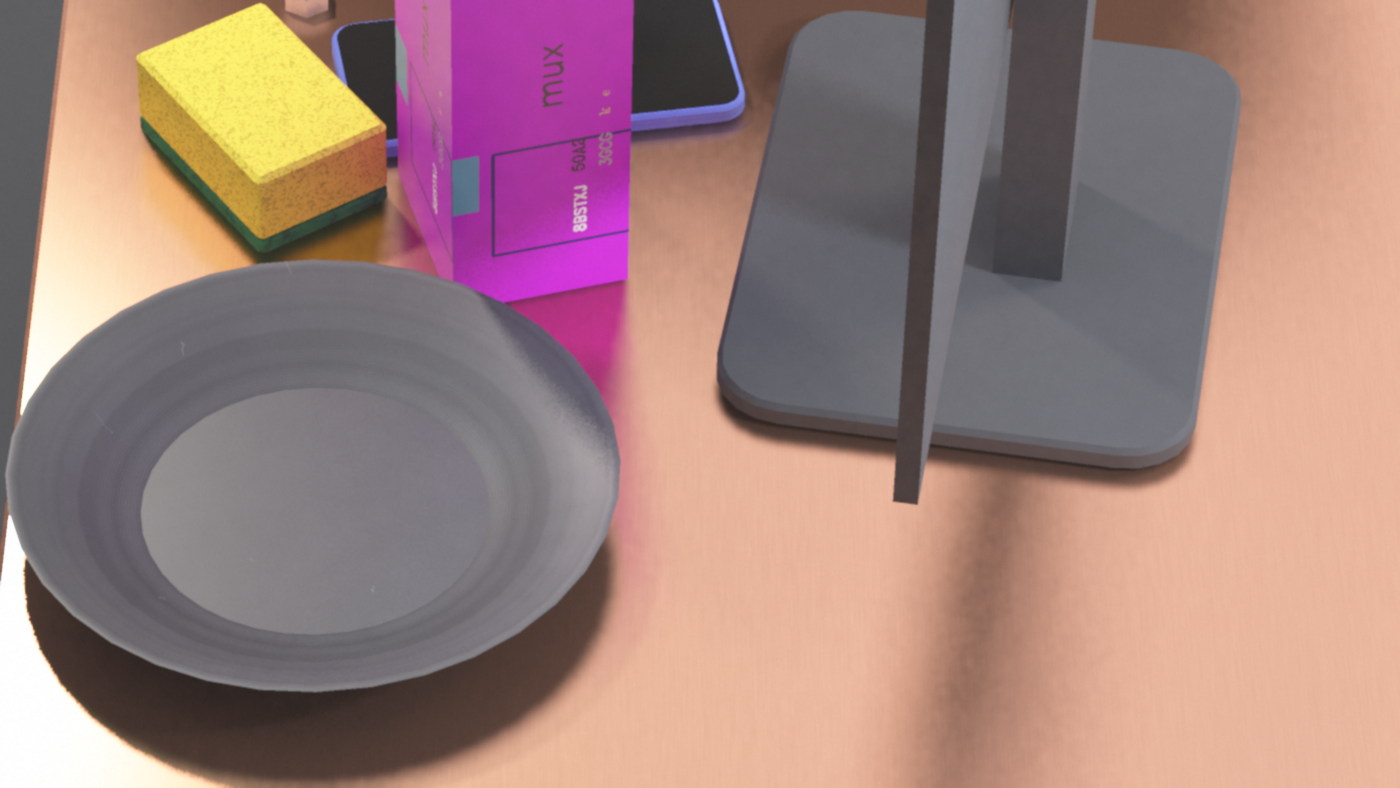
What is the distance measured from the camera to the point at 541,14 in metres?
1.898

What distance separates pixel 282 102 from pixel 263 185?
1.66 inches

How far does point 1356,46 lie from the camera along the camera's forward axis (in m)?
2.101

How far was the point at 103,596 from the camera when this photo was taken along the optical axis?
185.5 cm

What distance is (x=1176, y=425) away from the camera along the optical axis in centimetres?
193.6

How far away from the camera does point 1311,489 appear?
1929 millimetres

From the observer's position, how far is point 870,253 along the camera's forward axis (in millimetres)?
1996

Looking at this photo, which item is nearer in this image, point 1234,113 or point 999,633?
point 999,633

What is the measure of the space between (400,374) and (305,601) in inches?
4.38

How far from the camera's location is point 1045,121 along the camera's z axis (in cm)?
193.7

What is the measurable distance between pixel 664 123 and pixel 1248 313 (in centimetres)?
23.0

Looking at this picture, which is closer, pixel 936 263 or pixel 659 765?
pixel 936 263

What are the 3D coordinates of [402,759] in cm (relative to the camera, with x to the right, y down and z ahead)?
(-9.8, 12.0, 182.8)

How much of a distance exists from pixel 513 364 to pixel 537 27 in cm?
12.1

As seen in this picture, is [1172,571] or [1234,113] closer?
[1172,571]

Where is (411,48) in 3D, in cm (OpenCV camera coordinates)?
(-10.2, -12.2, 196.4)

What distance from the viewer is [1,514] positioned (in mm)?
2764

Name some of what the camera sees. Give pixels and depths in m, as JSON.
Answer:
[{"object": "sponge", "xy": [262, 127], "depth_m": 1.998}, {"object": "plate", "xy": [313, 475], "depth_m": 1.916}]
